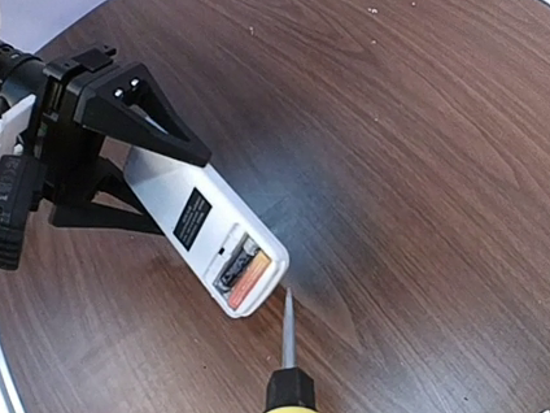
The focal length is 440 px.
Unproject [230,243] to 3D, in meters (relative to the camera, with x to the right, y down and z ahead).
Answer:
(-0.024, 0.020, 0.237)

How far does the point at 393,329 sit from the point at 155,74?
1.234 ft

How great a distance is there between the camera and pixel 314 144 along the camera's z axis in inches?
15.20

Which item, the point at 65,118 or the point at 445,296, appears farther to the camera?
the point at 445,296

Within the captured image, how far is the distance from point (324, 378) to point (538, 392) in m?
0.16

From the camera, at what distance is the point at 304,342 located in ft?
1.01

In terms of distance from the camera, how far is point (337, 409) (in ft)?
0.91

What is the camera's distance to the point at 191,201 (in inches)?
9.76

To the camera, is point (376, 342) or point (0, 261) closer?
point (0, 261)

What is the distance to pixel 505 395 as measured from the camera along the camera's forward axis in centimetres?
25.6

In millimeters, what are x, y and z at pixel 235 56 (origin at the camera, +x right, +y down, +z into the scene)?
(-44, -165, 466)

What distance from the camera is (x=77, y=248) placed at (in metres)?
0.39

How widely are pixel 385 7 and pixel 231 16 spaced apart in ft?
0.60

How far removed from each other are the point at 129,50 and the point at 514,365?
0.54 meters

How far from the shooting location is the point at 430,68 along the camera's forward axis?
40.2cm

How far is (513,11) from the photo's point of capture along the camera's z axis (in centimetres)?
42.4
